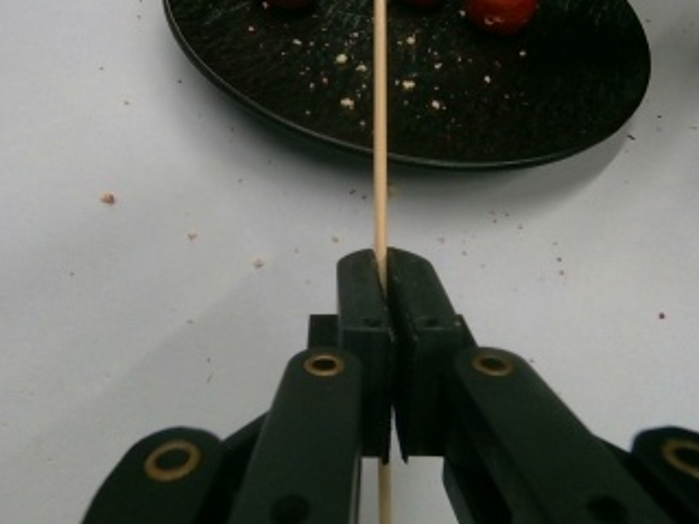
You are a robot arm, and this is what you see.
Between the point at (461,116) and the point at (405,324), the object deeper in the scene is the point at (461,116).
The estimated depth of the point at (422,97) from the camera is 18.9 cm.
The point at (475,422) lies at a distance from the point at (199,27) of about 17.6 cm.
